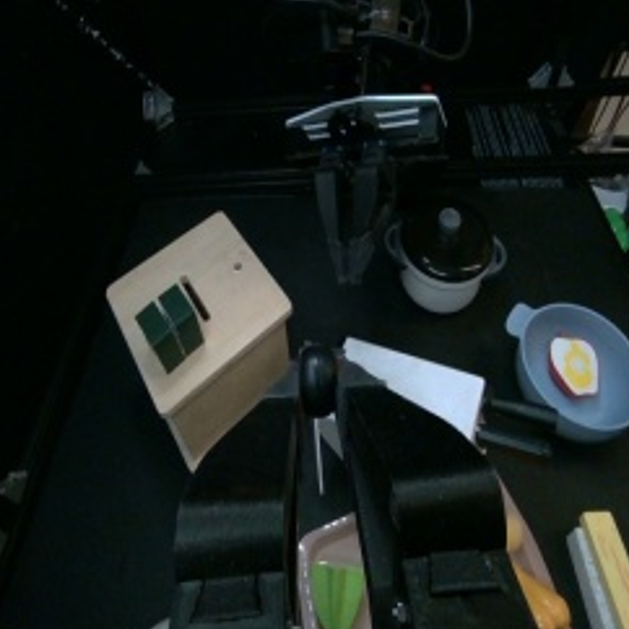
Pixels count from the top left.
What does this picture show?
Your dark gripper is above a black work surface holding a wooden box with green blocks on top, a lidded white pot, a blue pan-like dish with a toy egg, and other objects.
Is the spot at pixel column 113, row 557 less than 16 centimeters out from the lens?
no
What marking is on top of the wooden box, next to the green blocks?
A dark narrow slot
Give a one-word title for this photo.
Workspace
